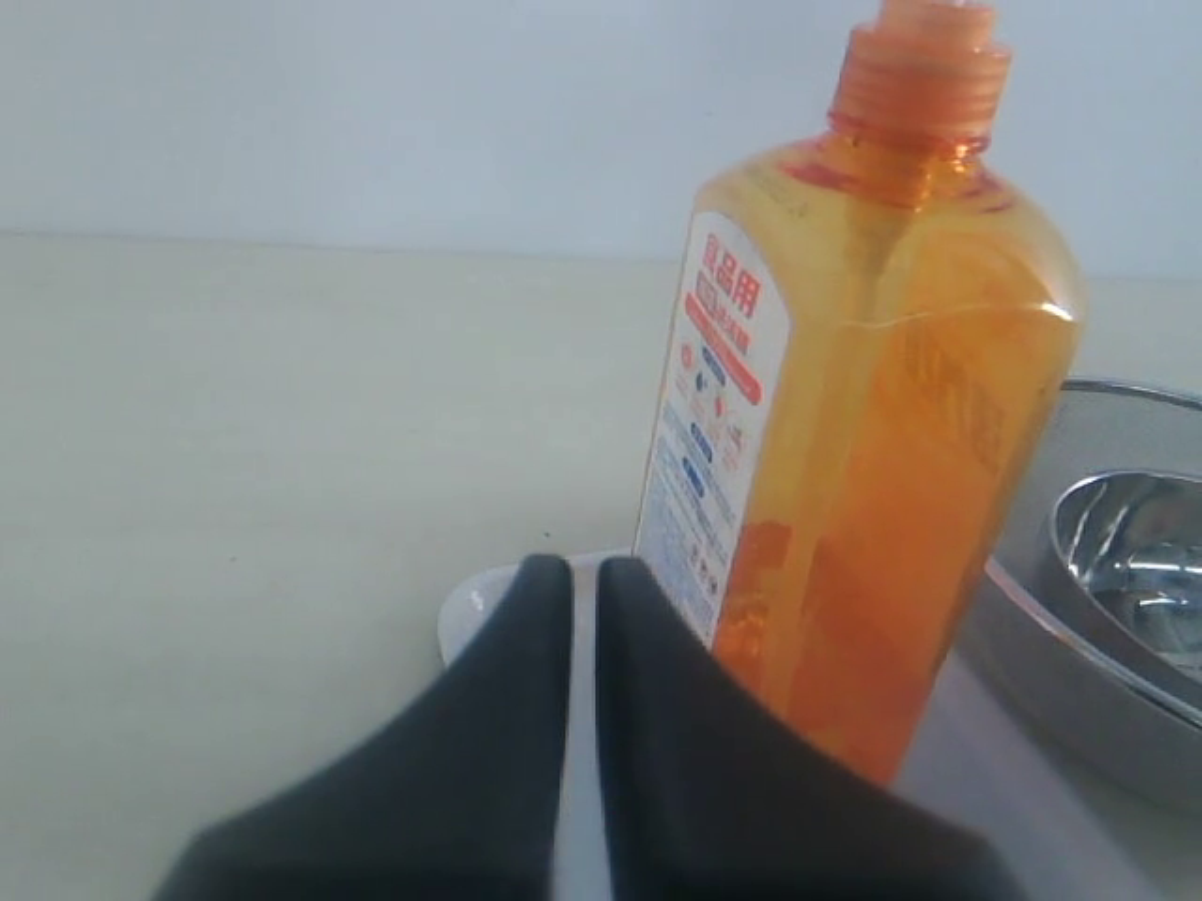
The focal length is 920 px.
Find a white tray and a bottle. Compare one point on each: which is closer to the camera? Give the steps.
White tray: at (973, 770), depth: about 33.5 cm
Bottle: at (883, 305), depth: about 20.8 cm
Depths: 20.8 < 33.5
Closer to the camera: bottle
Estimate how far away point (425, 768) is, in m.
0.067
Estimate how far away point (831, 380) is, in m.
0.215
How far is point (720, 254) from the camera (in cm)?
24.2
